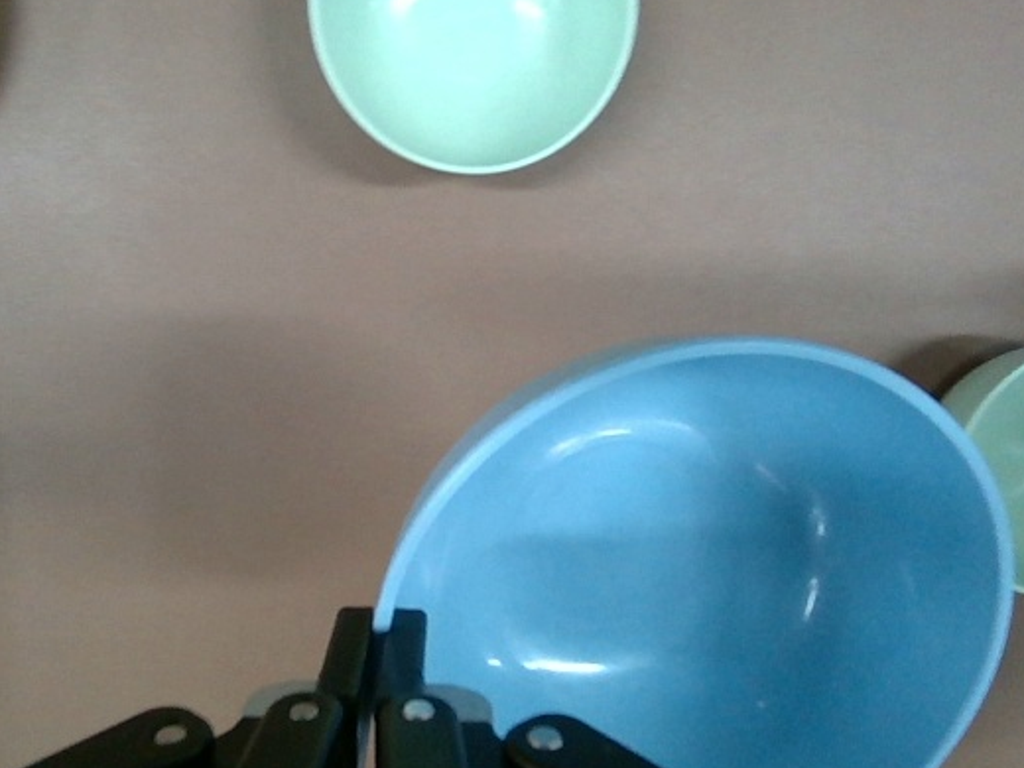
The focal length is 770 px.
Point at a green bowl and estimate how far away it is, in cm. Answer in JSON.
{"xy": [475, 30], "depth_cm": 35.6}
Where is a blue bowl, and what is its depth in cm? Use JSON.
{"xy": [721, 550], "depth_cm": 19.3}
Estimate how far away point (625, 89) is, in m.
0.38
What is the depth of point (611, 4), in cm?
32.4
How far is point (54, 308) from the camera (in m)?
0.38
